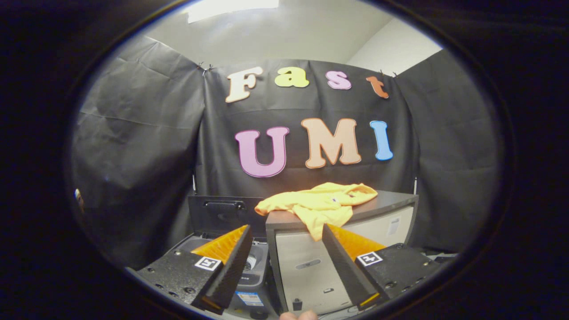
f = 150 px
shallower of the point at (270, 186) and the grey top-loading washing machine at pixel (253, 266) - The grey top-loading washing machine at pixel (253, 266).
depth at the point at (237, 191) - 75.0cm.
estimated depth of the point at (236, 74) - 76.7cm.
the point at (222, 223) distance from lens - 51.4cm.
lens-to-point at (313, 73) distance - 78.7cm.
